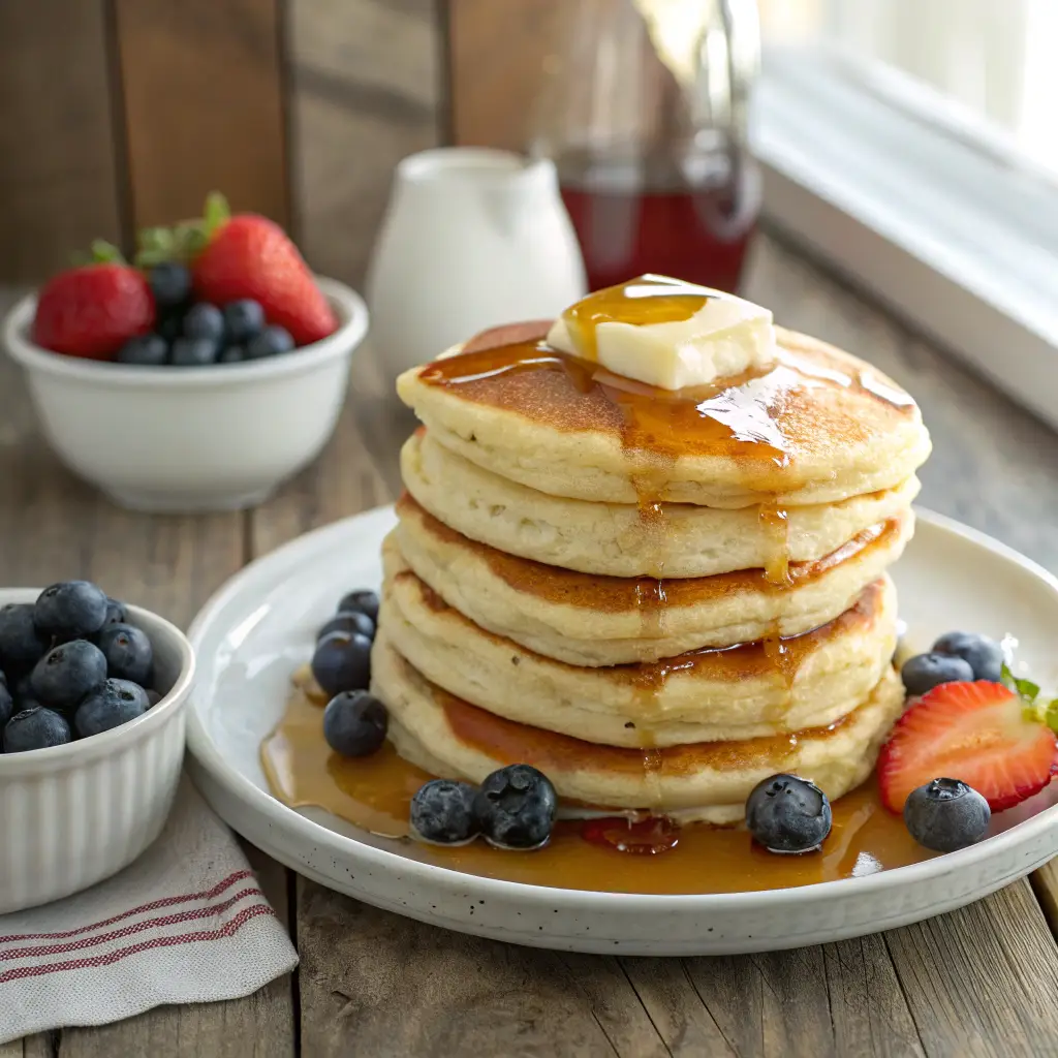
Q: Could a parallel gripper set to 0.033 m close around the white ceramic creamer jug seen at column 469, row 251? (Y/N)
A: N.
Q: How do the white ceramic creamer jug seen at column 469, row 251 and the pat of butter seen at column 667, row 333 compare, which is closer to the camera?
A: I'd say the pat of butter.
Q: Camera-to-top pancake seen at column 672, row 431 range?
A: I'd say 0.465 m.
Q: I'm wondering how far the pat of butter seen at column 667, row 333 is from the top pancake seen at column 672, row 431.
A: About 0.027 m.
Q: How long is the top pancake seen at column 672, row 431 in reality?
A: About 0.112 m.
